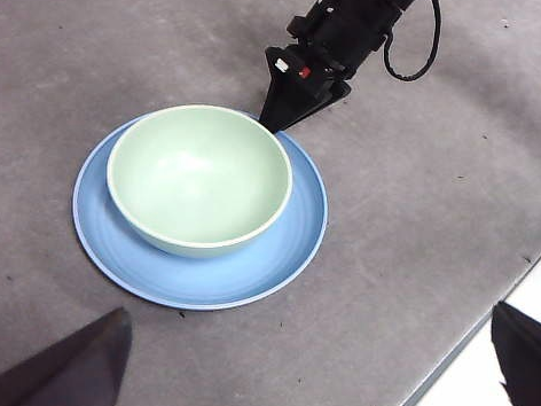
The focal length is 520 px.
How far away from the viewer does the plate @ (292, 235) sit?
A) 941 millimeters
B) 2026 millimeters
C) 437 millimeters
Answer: C
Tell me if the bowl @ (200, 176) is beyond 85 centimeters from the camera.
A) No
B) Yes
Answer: A
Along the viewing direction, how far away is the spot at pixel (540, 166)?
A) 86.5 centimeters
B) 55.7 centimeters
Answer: B
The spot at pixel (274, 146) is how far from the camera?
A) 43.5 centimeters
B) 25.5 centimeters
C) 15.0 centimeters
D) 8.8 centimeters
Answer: A
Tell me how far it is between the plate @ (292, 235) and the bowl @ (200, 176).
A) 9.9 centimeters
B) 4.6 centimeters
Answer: A
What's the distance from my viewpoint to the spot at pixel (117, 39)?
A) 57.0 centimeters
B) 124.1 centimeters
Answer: A
